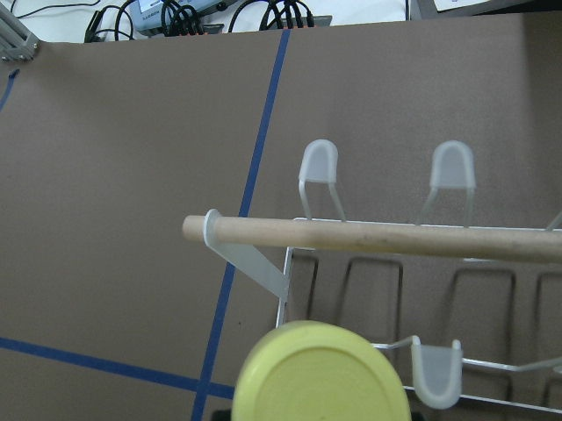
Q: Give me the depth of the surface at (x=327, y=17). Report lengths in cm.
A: 59.0 centimeters.
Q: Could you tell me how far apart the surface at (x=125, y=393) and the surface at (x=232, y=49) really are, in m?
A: I'd say 0.390 meters.
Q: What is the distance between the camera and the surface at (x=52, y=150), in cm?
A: It's about 50.4 centimeters away.
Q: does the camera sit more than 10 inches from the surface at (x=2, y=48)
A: yes
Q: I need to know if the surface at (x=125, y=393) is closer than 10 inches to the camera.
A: no
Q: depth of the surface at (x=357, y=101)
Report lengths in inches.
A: Roughly 16.5 inches.
